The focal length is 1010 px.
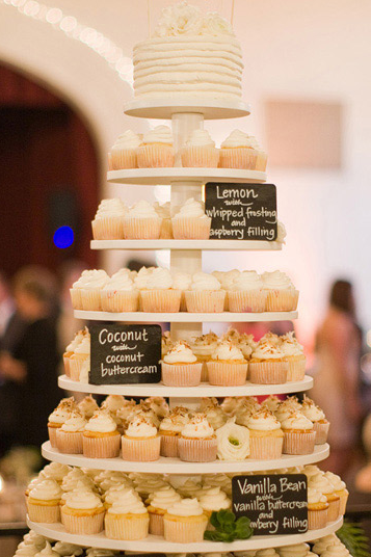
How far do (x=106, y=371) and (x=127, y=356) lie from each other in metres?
0.08

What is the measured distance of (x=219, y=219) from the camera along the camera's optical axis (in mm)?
2922

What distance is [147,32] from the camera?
8.53 m

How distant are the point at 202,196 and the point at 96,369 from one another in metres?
0.72

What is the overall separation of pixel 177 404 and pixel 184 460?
37cm

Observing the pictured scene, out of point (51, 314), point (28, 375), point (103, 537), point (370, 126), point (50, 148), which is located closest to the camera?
point (103, 537)

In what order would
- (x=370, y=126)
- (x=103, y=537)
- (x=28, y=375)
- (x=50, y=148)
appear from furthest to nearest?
(x=50, y=148) > (x=370, y=126) > (x=28, y=375) > (x=103, y=537)

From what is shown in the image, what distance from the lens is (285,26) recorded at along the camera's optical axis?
8.98m

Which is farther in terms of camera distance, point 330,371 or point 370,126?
point 370,126

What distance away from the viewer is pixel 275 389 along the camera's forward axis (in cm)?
286

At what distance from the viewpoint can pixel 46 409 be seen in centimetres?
691

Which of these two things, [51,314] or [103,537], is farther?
[51,314]

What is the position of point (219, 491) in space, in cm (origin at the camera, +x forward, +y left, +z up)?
(287, -10, -61)

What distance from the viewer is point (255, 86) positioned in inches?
355

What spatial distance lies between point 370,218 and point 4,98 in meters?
3.65

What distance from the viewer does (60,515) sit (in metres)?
2.90

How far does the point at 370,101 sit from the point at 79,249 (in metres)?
4.05

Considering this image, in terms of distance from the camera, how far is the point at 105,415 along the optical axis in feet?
9.44

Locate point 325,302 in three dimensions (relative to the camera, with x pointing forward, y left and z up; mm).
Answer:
(9308, -1287, -225)

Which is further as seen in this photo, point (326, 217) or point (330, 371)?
point (326, 217)

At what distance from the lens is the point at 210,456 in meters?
2.76

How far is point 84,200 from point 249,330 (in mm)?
4068

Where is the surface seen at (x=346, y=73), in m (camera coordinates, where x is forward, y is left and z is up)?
(9.33, -1.47, 1.87)
